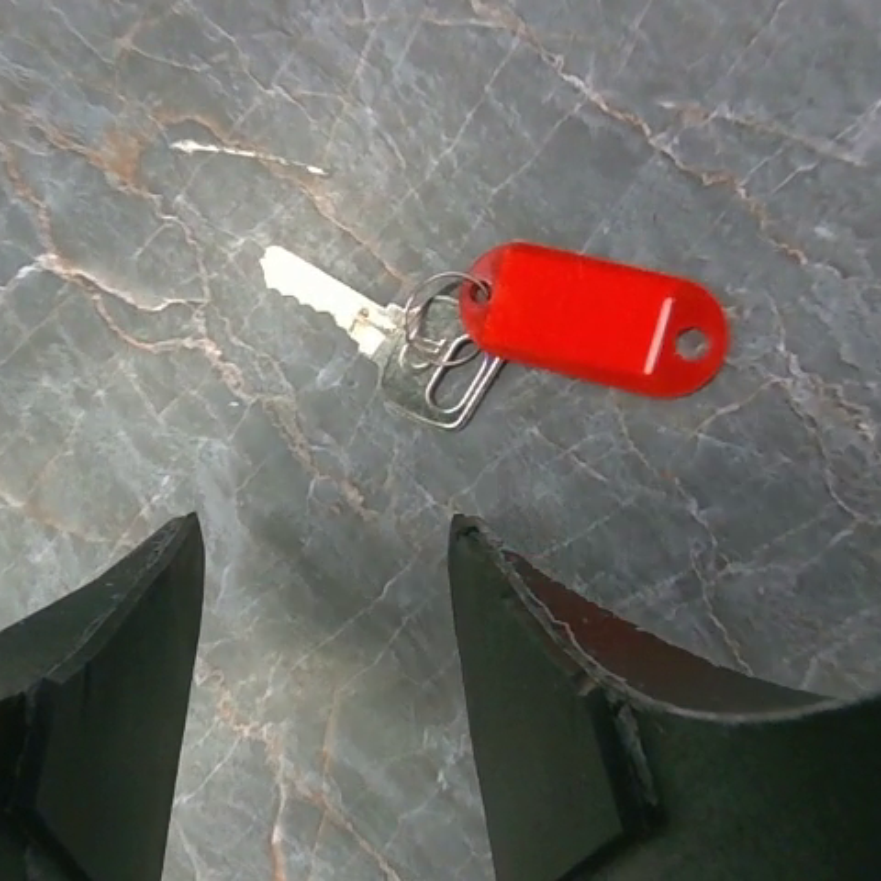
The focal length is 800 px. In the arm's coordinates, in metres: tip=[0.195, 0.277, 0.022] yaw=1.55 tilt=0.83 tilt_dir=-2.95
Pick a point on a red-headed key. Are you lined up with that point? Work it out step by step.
Red-headed key: pixel (582, 316)
Spot straight below the gripper: (344, 517)
Offset right in the image ≈ 0.045 m
Offset up in the image ≈ 0.040 m
Image right, in the arm's axes = (cos(yaw), sin(yaw)) = (cos(1.55), sin(1.55)) = (0.021, 1.000)
Image up, in the arm's axes = (-sin(yaw), cos(yaw)) = (-1.000, 0.021)
Move = offset right × image right + offset up × image up = 0.045 × (0.021, 1.000) + 0.040 × (-1.000, 0.021) = (-0.039, 0.046) m
Target = tip + move = (0.195, 0.277) + (-0.039, 0.046) = (0.156, 0.323) m
Distance to move = √((-0.039)² + 0.046²) = 0.060 m
Lined up (within 0.02 m)? 0.060 ≥ 0.02, so no
